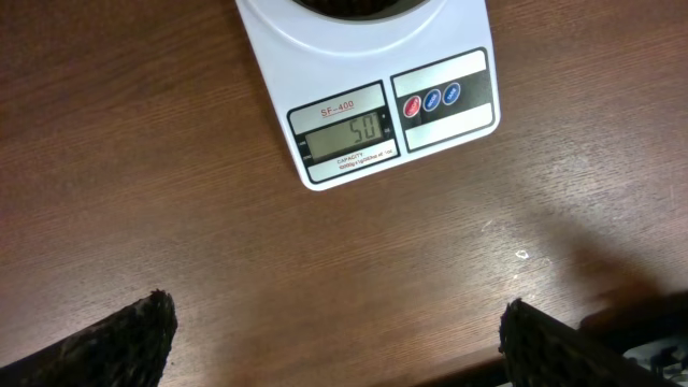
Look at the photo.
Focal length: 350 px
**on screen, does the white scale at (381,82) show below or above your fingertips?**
above

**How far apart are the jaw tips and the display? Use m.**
0.167

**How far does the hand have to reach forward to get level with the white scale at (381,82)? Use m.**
0.172

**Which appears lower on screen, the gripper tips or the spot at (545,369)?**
the spot at (545,369)

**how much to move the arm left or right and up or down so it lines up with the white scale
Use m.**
right: 0.025 and up: 0.037

